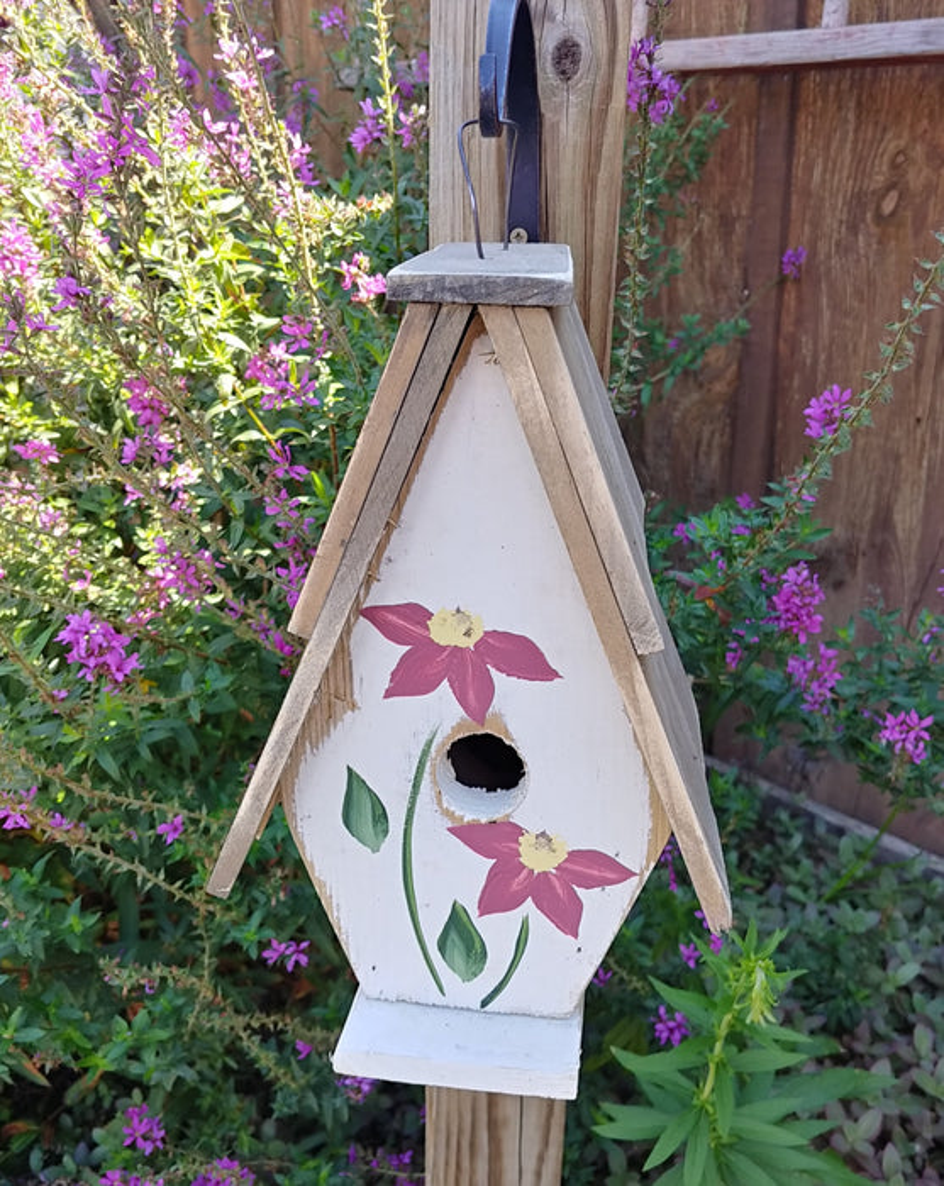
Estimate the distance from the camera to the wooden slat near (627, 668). 0.594 metres
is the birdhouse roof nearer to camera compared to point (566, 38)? yes
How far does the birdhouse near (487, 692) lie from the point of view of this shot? 0.643 metres
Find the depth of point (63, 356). 0.915 metres
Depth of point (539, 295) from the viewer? 0.551 metres
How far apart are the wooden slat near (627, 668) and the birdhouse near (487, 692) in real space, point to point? 0.075 metres
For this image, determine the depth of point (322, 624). 0.614 metres
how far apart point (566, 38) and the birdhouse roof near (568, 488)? 0.259 metres
